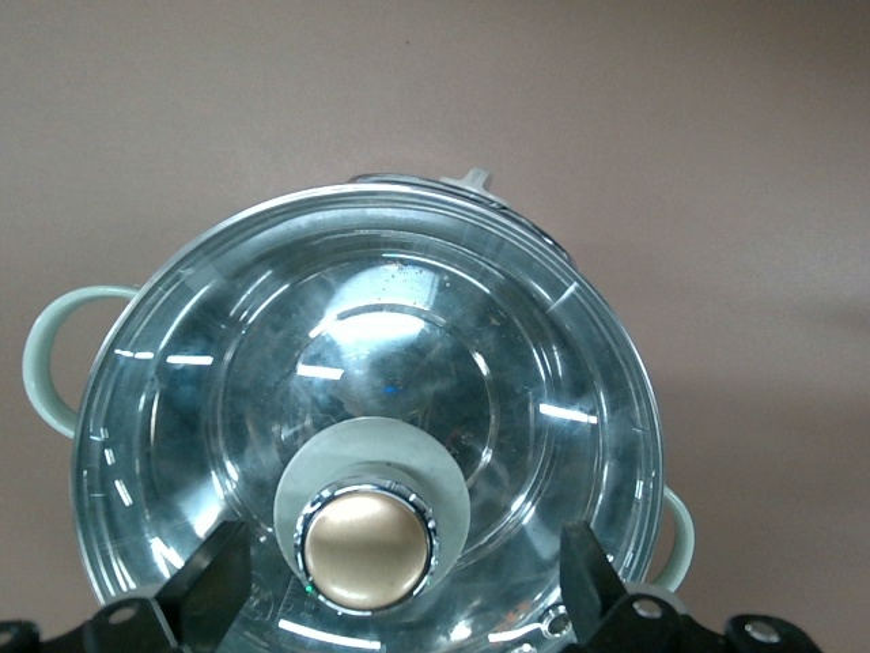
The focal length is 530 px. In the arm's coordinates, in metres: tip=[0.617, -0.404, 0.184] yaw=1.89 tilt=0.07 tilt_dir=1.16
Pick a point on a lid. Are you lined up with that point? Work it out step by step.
Lid: pixel (412, 429)
Going straight down, the gripper lands at: (406, 531)
Offset right in the image ≈ 0.003 m
Offset up in the image ≈ 0.024 m
Image right, in the arm's axes = (cos(yaw), sin(yaw)) = (cos(1.89), sin(1.89)) = (-0.314, 0.949)
Image up, in the arm's axes = (-sin(yaw), cos(yaw)) = (-0.949, -0.314)
Move = offset right · image right + offset up · image up = 0.003 · (-0.314, 0.949) + 0.024 · (-0.949, -0.314) = (-0.024, -0.005) m
Target = tip + move = (0.617, -0.404) + (-0.024, -0.005) = (0.593, -0.409) m
Length of the move = √((-0.024)² + (-0.005)²) = 0.025 m
Lined up (within 0.02 m)? 0.025 ≥ 0.02, so no
